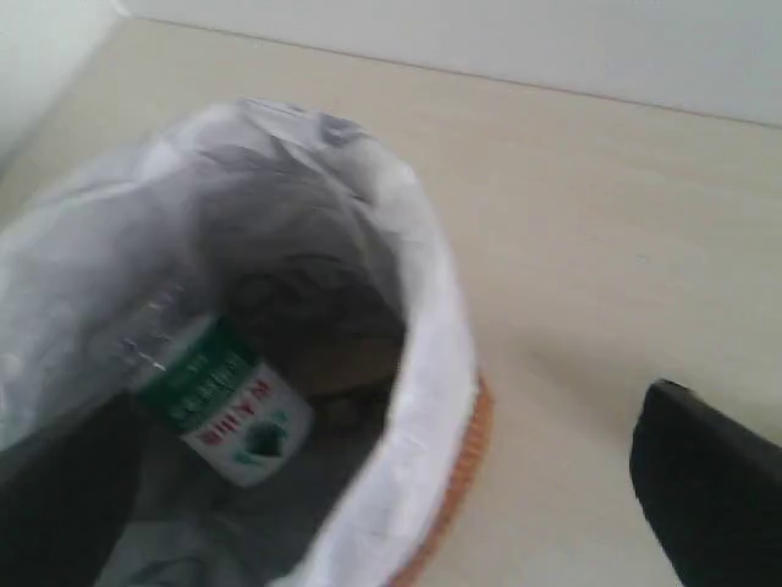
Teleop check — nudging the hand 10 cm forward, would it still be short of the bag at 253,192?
yep
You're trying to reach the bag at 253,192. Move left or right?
Left, judging by the image.
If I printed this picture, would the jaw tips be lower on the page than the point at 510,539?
Nope.
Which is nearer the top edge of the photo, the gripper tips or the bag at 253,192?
The bag at 253,192 is closer to the top edge than the gripper tips.
